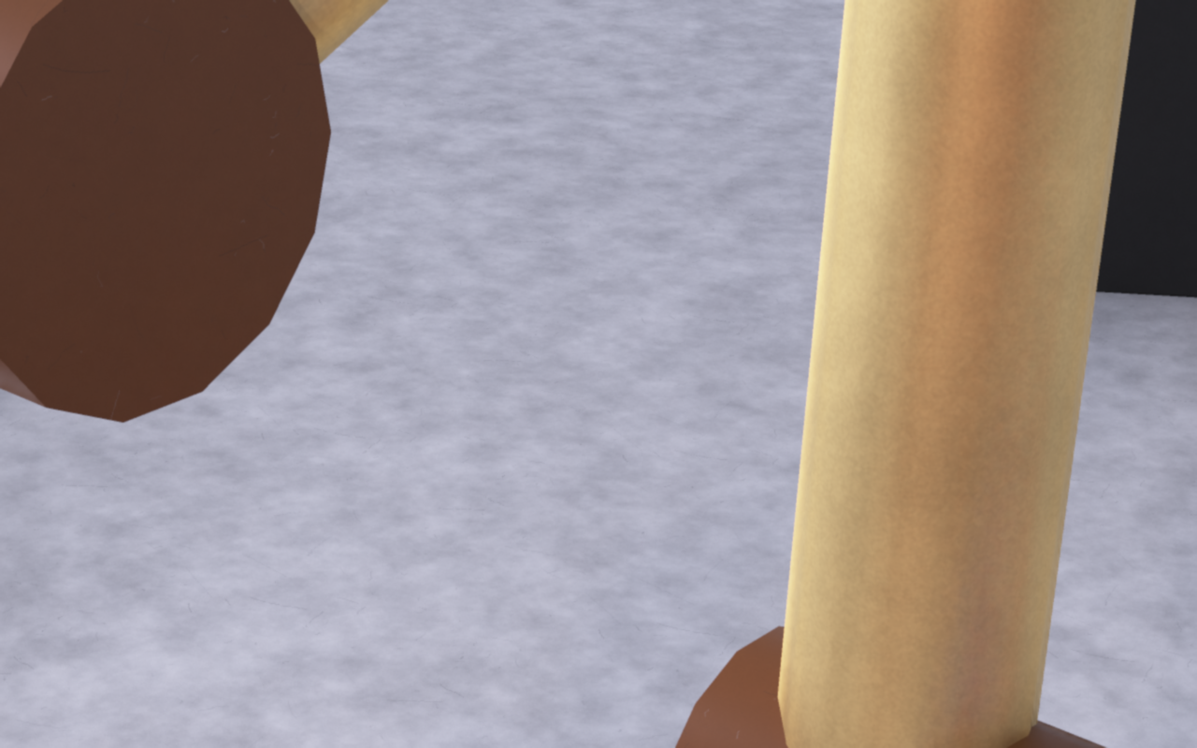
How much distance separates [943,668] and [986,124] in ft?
0.305

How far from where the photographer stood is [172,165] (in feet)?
1.079

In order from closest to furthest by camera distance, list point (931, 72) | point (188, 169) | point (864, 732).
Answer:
point (188, 169) → point (931, 72) → point (864, 732)

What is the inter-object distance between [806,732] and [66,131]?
0.205 m

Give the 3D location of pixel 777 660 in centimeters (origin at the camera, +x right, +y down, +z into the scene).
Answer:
(3.2, 5.1, 49.2)

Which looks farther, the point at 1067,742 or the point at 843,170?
the point at 1067,742

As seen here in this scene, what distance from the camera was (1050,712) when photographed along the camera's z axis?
2555mm

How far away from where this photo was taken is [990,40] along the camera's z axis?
417mm

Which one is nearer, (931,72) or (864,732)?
(931,72)

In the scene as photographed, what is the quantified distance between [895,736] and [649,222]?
10.704 ft

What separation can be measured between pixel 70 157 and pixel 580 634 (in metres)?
2.359

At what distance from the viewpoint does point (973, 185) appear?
16.74 inches

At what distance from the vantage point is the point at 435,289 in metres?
3.465

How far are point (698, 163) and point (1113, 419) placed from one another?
962 millimetres

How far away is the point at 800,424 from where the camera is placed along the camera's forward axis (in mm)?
3129

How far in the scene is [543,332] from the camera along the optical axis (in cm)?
334.9

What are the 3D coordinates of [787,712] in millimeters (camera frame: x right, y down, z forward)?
(33, 58, 476)

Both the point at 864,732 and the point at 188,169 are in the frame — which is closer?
the point at 188,169

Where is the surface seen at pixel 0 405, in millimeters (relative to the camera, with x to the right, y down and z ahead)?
(-669, 35, 3096)

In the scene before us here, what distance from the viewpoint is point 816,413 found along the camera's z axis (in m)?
0.456

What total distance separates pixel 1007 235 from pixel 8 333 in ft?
0.567

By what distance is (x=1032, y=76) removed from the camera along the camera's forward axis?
0.419 meters

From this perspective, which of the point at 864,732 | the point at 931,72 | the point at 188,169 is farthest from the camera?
the point at 864,732
